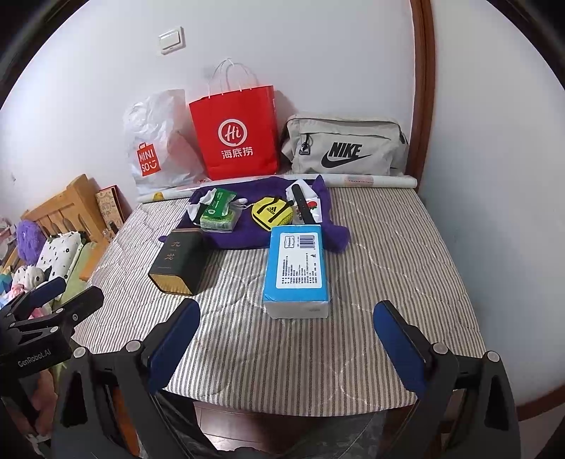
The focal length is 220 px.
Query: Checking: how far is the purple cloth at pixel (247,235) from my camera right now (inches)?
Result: about 16.4 inches
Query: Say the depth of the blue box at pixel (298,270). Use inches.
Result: about 12.4 inches
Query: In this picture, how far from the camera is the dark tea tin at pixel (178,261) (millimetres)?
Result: about 341 millimetres
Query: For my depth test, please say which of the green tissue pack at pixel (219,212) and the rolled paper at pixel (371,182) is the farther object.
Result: the rolled paper
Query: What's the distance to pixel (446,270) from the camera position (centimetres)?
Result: about 35.4 centimetres
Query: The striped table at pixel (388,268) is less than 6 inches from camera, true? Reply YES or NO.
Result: NO
